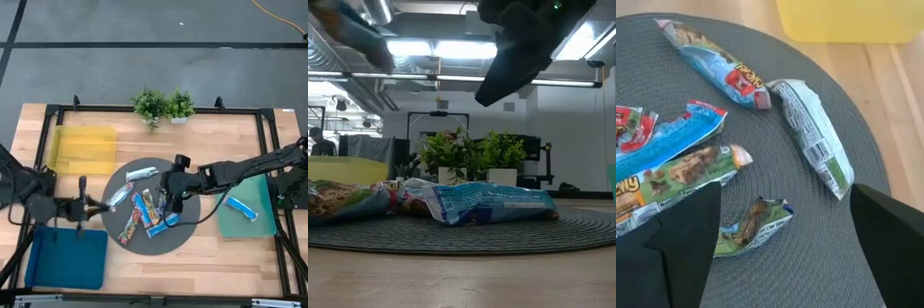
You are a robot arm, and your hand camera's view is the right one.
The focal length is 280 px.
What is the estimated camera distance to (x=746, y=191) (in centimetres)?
24.1

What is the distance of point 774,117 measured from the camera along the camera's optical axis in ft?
0.895

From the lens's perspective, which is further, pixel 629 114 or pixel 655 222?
pixel 629 114

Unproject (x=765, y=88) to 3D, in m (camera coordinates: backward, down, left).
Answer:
(-0.257, -0.060, 0.004)

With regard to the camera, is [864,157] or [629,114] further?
[864,157]

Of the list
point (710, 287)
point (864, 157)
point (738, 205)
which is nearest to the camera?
point (710, 287)

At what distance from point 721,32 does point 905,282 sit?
0.285m

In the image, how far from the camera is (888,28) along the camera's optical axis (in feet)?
1.034

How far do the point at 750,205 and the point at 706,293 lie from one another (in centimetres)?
7.5

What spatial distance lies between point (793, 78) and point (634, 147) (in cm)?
17.1

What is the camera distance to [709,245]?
90 millimetres

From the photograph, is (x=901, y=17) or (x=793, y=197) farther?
(x=901, y=17)

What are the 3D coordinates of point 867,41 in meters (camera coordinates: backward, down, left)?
(-0.334, -0.134, -0.115)

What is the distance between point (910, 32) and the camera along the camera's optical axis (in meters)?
0.328

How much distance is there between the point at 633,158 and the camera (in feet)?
0.682

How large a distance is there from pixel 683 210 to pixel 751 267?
0.529 feet

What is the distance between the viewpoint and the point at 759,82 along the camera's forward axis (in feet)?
0.845

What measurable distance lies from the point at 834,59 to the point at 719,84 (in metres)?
0.142

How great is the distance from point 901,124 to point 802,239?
6.79 inches

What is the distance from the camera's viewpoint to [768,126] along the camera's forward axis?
0.880 feet

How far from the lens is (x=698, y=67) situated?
0.857 feet

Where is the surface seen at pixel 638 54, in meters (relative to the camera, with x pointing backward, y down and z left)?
(-0.259, -0.095, 0.126)

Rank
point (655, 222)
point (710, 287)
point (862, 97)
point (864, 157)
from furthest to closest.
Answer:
point (862, 97) → point (864, 157) → point (710, 287) → point (655, 222)
